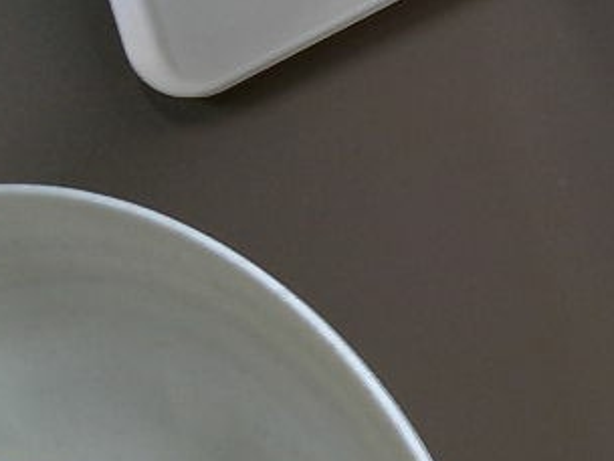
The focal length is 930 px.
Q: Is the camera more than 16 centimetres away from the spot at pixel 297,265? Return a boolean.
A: True
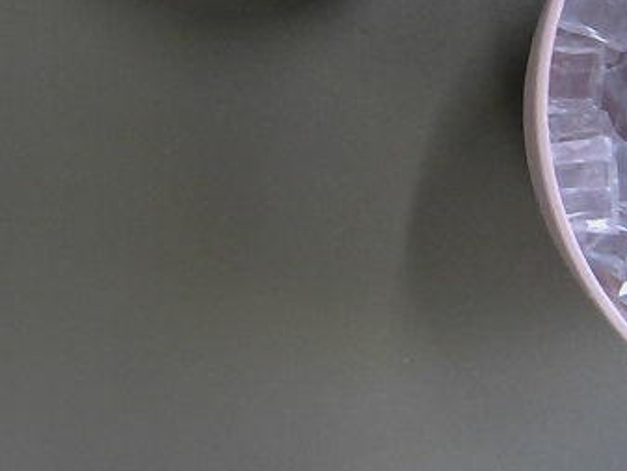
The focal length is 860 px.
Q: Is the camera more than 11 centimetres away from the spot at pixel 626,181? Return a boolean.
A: True
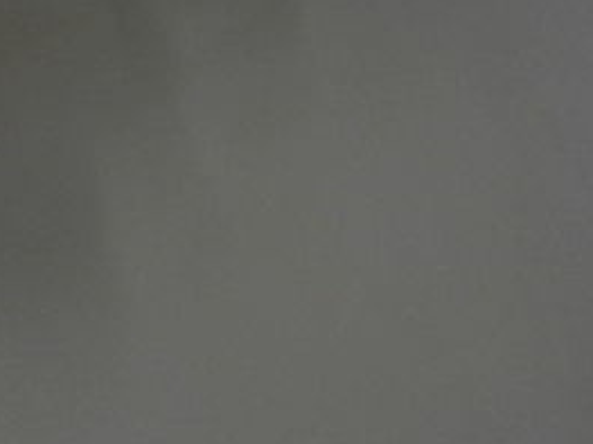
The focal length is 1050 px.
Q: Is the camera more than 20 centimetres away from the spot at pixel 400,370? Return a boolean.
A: True
